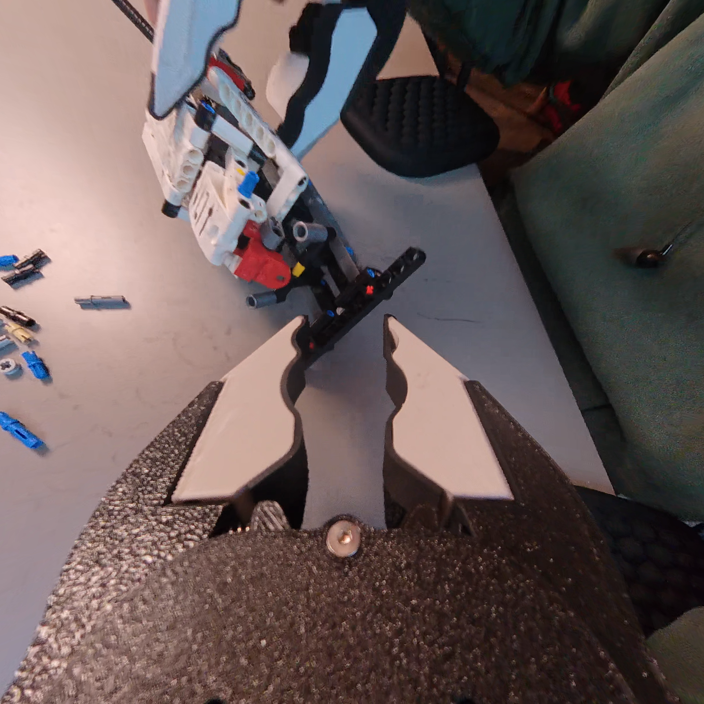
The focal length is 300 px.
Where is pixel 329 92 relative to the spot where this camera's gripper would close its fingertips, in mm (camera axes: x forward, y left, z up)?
(7, 12, 126)

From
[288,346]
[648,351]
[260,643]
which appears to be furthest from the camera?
[648,351]

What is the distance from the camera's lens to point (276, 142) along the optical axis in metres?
0.135

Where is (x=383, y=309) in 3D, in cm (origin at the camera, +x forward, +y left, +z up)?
(22.5, -2.4, 3.2)

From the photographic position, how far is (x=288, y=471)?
6.9 cm

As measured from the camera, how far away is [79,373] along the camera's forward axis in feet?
0.521

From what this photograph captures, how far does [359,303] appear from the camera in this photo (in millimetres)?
147

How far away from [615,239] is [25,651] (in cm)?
38.9

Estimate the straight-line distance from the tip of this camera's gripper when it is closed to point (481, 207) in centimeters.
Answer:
24.2

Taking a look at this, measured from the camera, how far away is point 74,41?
0.827 feet

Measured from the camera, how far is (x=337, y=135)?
291mm

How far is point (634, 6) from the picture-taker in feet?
0.787

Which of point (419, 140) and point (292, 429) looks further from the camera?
point (419, 140)

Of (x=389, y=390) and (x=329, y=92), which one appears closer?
(x=389, y=390)

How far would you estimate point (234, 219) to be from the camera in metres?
0.120

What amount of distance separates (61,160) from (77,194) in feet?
0.109

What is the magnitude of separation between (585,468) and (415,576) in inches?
9.20

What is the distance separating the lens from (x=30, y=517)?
0.433 ft

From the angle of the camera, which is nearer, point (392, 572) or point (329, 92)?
point (392, 572)

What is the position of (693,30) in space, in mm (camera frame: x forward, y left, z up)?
(192, -222, 208)

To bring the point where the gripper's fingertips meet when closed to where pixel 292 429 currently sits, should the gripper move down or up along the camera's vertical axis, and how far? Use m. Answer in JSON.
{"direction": "down", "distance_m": 0.035}

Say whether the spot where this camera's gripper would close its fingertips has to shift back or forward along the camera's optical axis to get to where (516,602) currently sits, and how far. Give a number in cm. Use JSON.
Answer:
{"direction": "back", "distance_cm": 10.8}

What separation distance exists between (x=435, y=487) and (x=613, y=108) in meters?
0.317

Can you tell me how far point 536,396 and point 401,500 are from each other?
0.655 ft

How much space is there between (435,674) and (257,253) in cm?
13.9

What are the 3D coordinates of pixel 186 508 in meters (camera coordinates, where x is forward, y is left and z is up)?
(0.061, 0.034, -0.032)

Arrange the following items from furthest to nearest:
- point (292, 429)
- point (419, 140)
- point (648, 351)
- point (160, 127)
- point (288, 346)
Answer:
point (419, 140) > point (648, 351) > point (160, 127) > point (288, 346) > point (292, 429)
